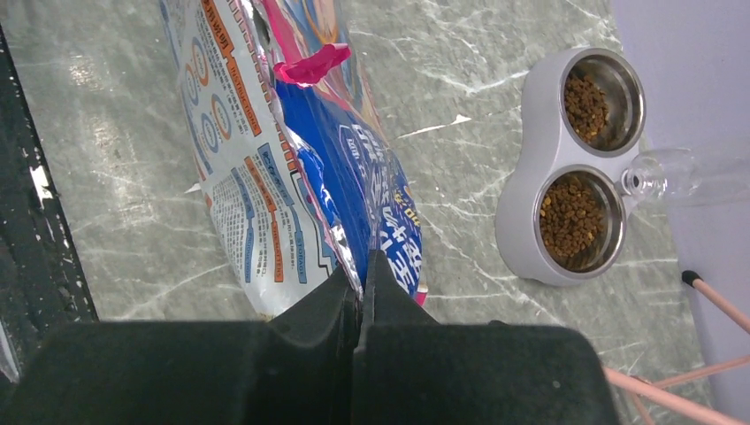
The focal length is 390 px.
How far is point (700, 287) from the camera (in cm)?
53.0
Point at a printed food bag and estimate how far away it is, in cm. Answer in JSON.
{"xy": [230, 37], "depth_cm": 16.4}
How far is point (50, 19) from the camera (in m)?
0.347
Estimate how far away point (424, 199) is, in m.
0.445
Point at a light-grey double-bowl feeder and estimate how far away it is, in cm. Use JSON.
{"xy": [561, 158], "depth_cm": 44.3}
